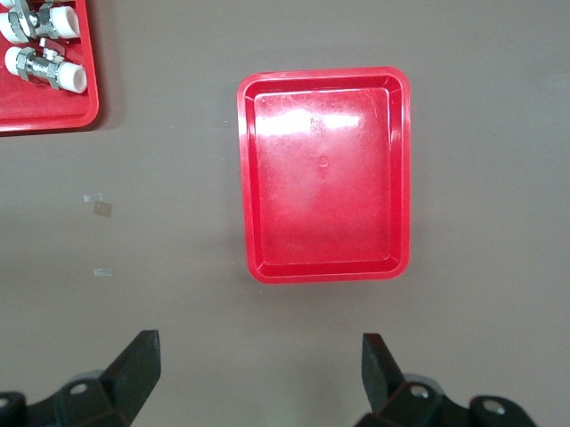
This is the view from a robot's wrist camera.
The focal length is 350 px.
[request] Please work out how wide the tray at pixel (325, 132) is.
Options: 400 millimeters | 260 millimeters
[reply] 260 millimeters
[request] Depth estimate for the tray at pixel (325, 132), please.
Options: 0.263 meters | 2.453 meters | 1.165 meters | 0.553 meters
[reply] 0.553 meters
